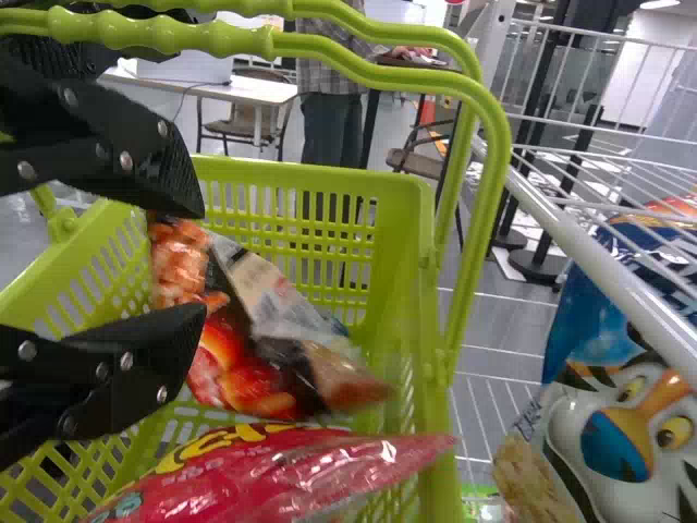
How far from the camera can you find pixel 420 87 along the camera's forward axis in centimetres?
15.6

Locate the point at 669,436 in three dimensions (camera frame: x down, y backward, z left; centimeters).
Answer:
(11.2, -26.7, -19.8)

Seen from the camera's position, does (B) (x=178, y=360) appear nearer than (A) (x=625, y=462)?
Yes

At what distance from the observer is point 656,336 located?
12.9 centimetres

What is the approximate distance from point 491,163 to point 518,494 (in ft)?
1.027

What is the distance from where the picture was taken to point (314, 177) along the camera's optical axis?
0.385 metres

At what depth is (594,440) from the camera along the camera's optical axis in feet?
1.005

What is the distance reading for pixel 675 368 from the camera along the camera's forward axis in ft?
0.396

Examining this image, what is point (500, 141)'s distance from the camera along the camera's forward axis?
0.545ft

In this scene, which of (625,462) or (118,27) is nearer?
(118,27)

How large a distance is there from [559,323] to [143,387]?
1.180 feet

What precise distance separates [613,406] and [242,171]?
349mm

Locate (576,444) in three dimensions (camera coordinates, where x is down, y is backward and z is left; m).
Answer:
(0.138, -0.316, -0.166)

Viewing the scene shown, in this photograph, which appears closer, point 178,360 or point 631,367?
point 178,360

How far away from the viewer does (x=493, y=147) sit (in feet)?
0.552

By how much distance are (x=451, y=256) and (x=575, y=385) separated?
2.095 meters

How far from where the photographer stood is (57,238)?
26.8cm
